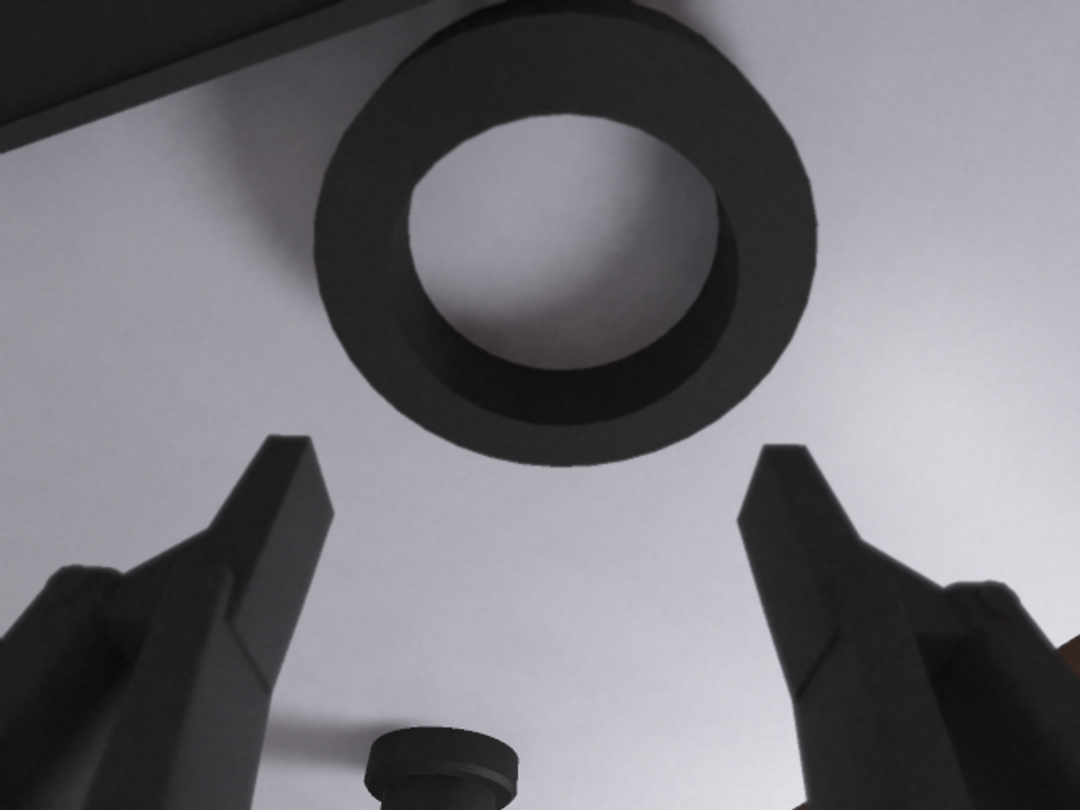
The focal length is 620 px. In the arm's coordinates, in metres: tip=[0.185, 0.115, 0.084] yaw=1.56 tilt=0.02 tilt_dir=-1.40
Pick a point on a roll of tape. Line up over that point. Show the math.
Roll of tape: pixel (579, 78)
Where the gripper would land: (546, 277)
Offset right in the picture ≈ 0.005 m
Offset up in the picture ≈ 0.052 m
Picture right, in the arm's axes = (cos(yaw), sin(yaw)) = (cos(1.56), sin(1.56)) = (0.011, 1.000)
Picture up, in the arm's axes = (-sin(yaw), cos(yaw)) = (-1.000, 0.011)
Move = offset right × picture right + offset up × picture up = 0.005 × (0.011, 1.000) + 0.052 × (-1.000, 0.011) = (-0.052, 0.006) m
Target = tip + move = (0.185, 0.115) + (-0.052, 0.006) = (0.133, 0.121) m
Length of the move = √((-0.052)² + 0.006²) = 0.052 m
Lined up already (within 0.02 m)? 0.052 ≥ 0.02, so no
